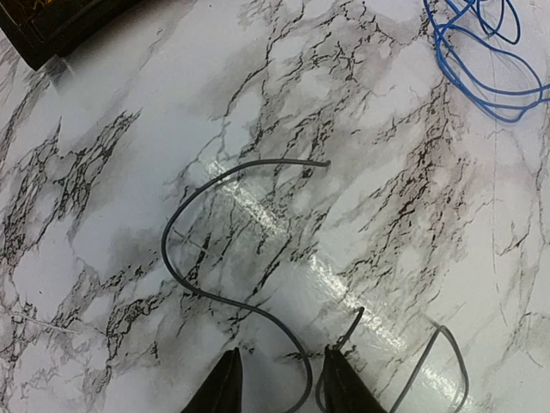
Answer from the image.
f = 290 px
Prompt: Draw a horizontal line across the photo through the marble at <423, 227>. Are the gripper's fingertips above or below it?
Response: below

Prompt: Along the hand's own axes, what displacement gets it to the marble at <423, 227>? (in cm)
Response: 6.1 centimeters right, 3.2 centimeters up, 4.1 centimeters forward

